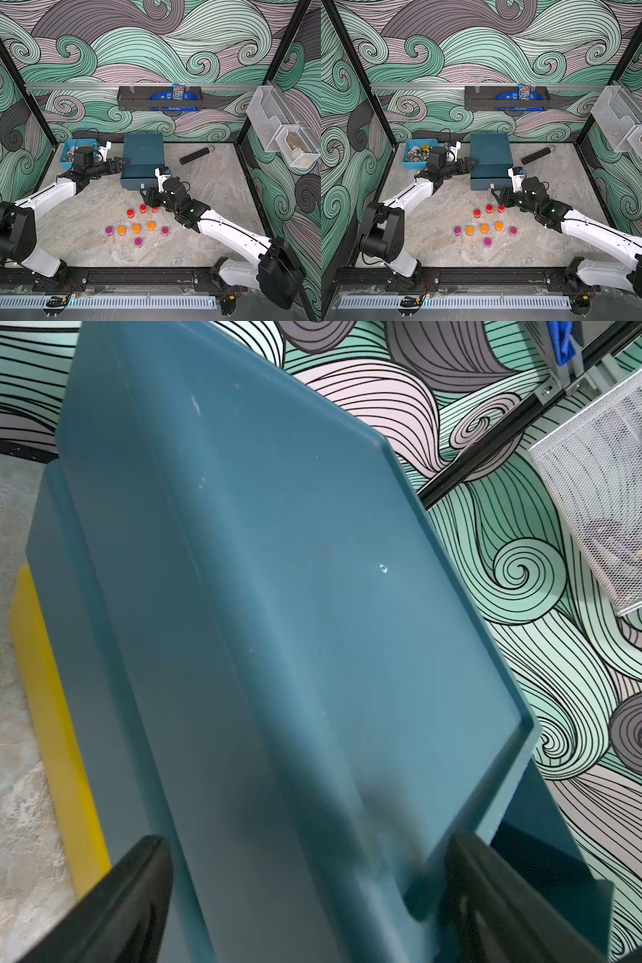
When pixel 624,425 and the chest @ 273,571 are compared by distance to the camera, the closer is the chest @ 273,571.
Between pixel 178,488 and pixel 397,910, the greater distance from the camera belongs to pixel 178,488.
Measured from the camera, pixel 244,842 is 10.6 centimetres away.
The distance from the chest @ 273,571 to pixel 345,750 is 5.6 centimetres.
